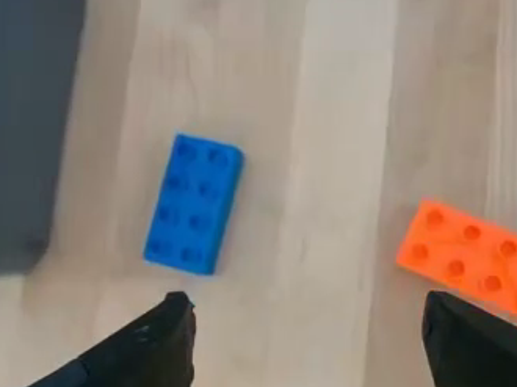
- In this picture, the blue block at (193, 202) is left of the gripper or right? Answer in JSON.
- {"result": "left"}
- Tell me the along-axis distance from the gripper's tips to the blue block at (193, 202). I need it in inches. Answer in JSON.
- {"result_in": 5.3}
